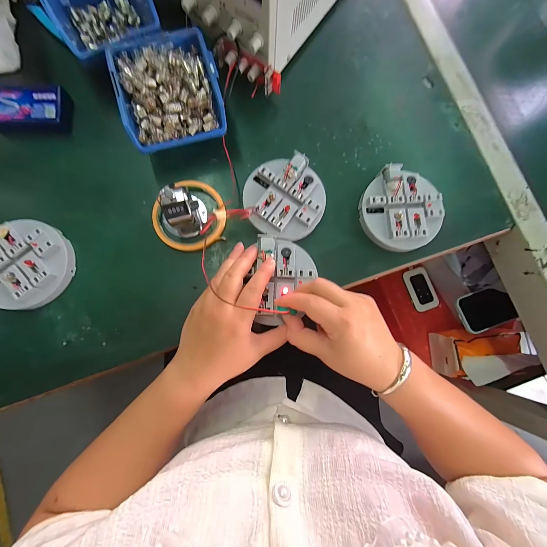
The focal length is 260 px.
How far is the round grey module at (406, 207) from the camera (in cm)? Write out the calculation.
Edges: (366, 187), (437, 234)
Actual size ≈ 11.0 cm
Size in pixels = √((437 - 366)² + (234 - 187)²) = 85 px
Distance = focal length · actual size / size in pixels = 260 · 11.0 / 85 = 33.6 cm
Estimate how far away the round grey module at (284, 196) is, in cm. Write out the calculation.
Edges: (295, 150), (295, 241)
Actual size ≈ 11.7 cm
Size in pixels = 241 - 150 = 91 px
Distance = focal length · actual size / size in pixels = 260 · 11.7 / 91 = 33.4 cm
